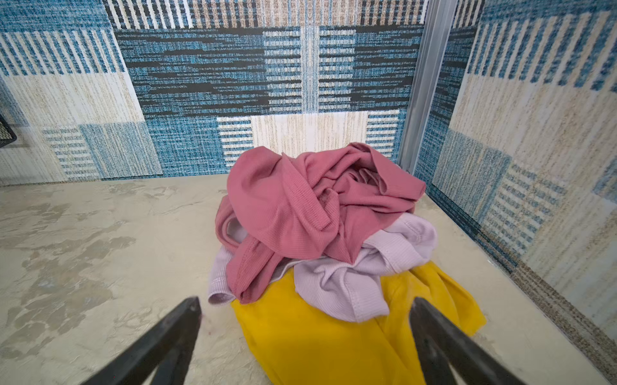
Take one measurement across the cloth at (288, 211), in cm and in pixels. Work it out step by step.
Physical size ≈ 22.5 cm
Endpoints: (219, 238), (400, 168)
Size in the image = √((400 − 219)² + (238 − 168)²) = 194 px
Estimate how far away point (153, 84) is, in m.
0.41
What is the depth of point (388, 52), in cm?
42.4
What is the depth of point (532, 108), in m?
0.26
